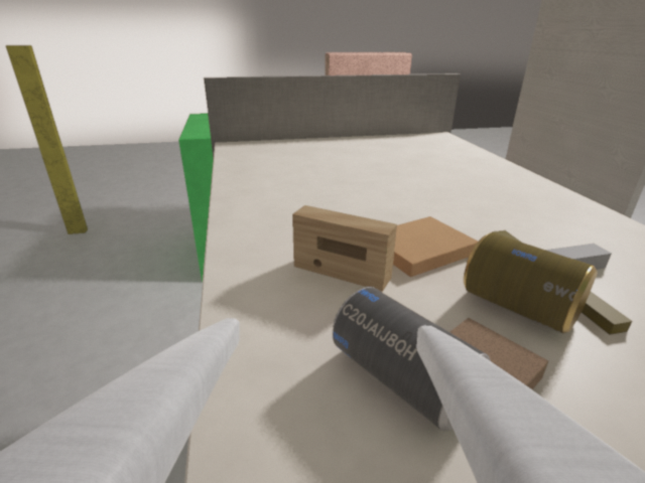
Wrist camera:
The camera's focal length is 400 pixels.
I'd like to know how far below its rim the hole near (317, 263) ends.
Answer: 1.0cm
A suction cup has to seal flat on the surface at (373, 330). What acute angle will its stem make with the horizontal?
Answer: 46°
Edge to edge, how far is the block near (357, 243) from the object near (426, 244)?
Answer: 2.2cm
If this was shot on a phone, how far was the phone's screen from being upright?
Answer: 28°
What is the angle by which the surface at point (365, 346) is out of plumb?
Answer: 19°
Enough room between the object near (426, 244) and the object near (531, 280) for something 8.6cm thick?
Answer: no
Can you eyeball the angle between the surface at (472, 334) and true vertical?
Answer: 90°
